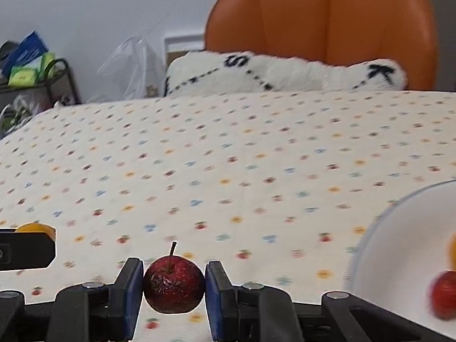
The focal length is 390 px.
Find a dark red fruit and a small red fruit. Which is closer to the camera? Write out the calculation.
Dark red fruit: pixel (172, 286), depth ≈ 13.0 cm
Small red fruit: pixel (449, 291), depth ≈ 15.9 cm
Compare the depths: 13.0 < 15.9
Closer to the camera: dark red fruit
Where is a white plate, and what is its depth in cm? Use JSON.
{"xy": [402, 250], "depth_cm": 18.9}
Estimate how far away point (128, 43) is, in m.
1.505
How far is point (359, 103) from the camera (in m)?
0.398
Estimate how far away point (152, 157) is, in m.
0.373
